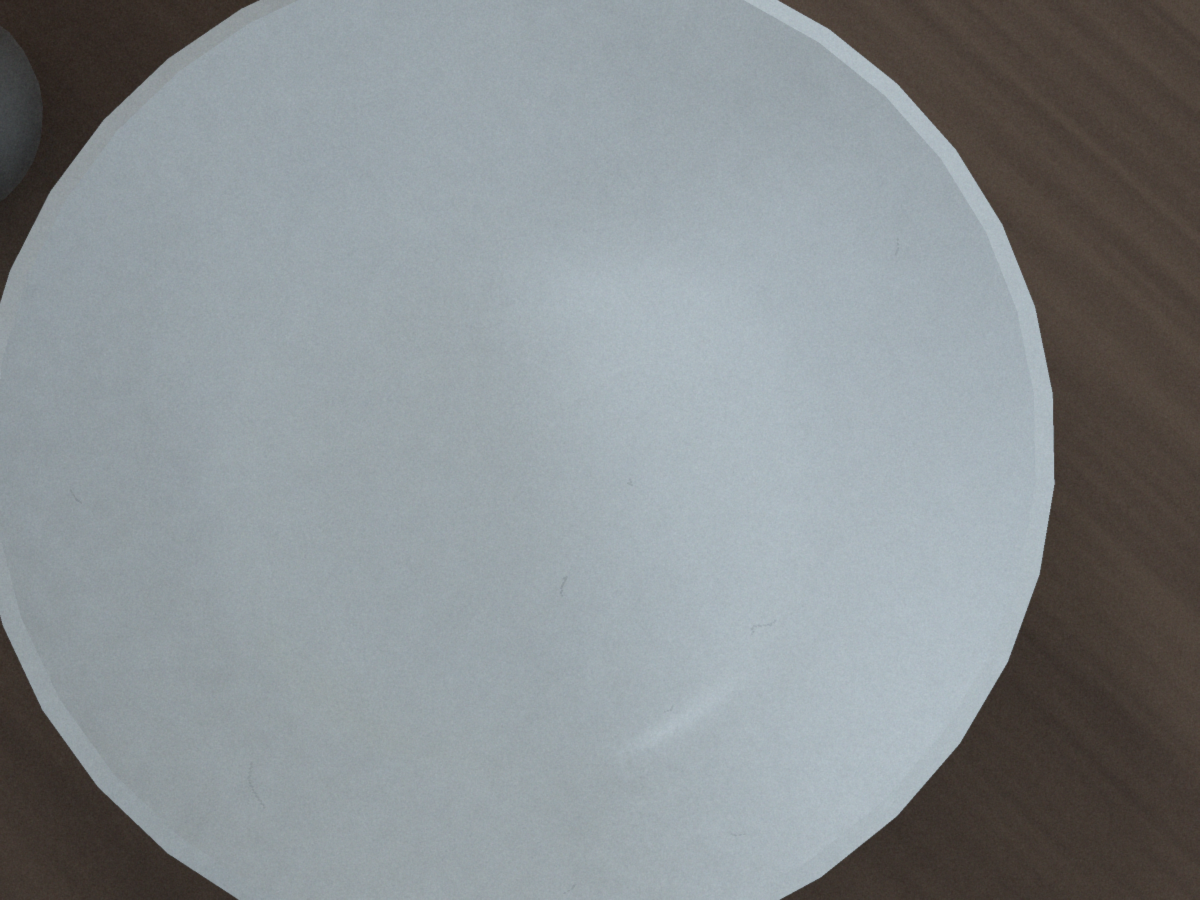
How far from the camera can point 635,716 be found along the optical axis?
402 mm

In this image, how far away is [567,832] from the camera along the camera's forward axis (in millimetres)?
387

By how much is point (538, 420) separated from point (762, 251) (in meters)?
0.049

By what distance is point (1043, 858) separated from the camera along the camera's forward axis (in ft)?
1.313

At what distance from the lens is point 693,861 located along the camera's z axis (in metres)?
0.375

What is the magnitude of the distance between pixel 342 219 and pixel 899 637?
12.2cm

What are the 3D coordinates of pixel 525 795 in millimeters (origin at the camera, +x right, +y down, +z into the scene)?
(-12, 57, 394)

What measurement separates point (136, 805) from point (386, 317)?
4.05 inches

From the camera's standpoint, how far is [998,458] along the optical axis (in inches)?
15.26

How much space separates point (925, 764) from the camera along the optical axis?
14.40 inches

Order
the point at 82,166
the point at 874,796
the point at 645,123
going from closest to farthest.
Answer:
1. the point at 874,796
2. the point at 82,166
3. the point at 645,123

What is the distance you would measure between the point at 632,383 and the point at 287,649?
0.075 m

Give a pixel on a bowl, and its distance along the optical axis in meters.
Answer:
(517, 451), 0.416 meters

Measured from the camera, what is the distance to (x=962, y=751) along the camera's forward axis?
1.330 ft

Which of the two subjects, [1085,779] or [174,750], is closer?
[174,750]

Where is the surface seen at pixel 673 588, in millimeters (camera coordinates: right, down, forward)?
(13, 24, 409)

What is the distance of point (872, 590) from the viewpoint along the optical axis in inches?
15.67

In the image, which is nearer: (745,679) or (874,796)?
(874,796)
